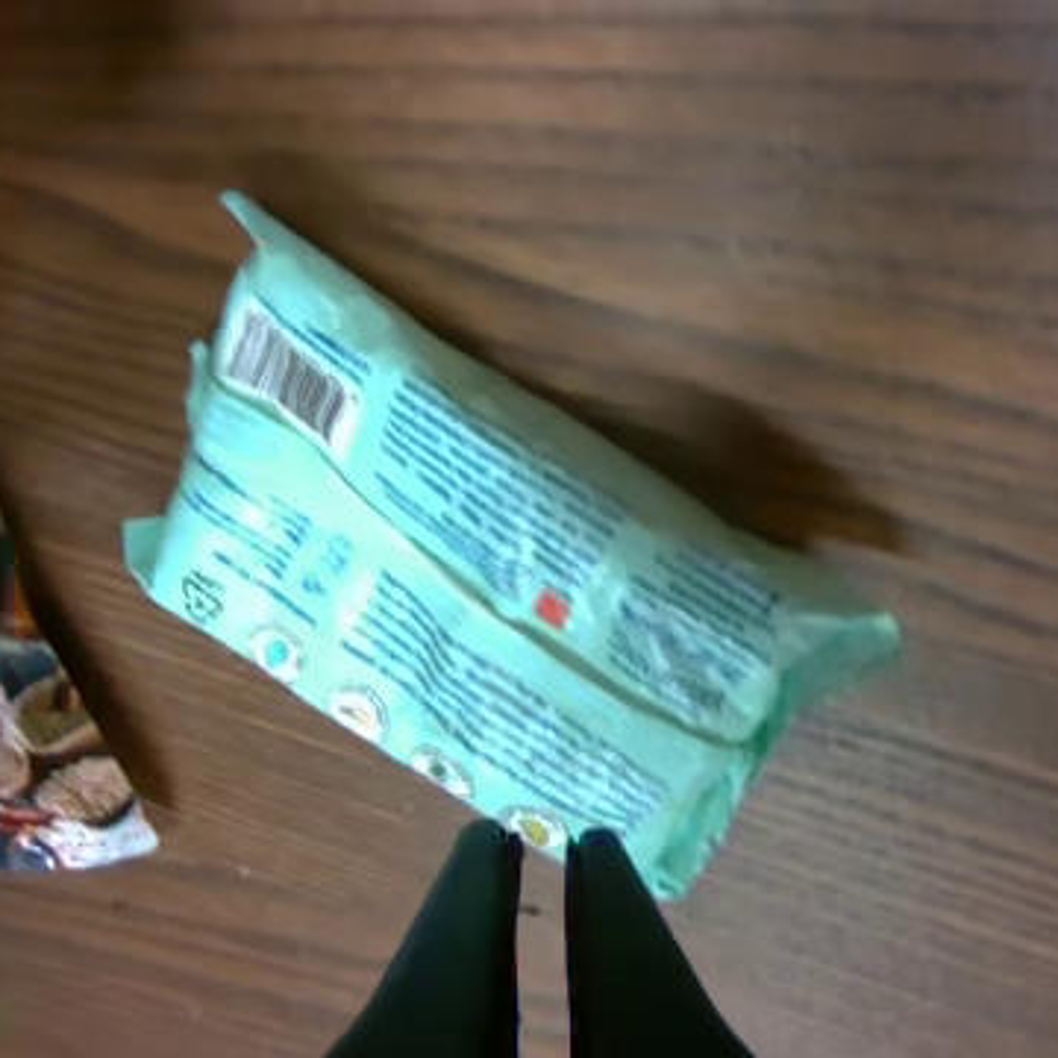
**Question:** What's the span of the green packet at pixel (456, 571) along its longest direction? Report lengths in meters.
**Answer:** It comes to about 0.118 metres.

